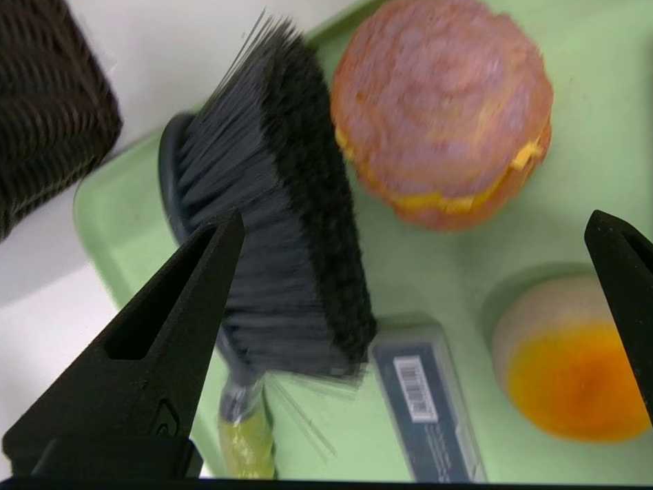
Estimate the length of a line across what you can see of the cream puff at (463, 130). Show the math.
True span: about 7.4 cm
Edges: (364, 20), (519, 191)
Apparent span = sqrt((519 - 364)^2 + (191 - 20)^2) = 231 px
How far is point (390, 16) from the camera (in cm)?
13.2
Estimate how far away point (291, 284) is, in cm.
17.6
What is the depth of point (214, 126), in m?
0.166
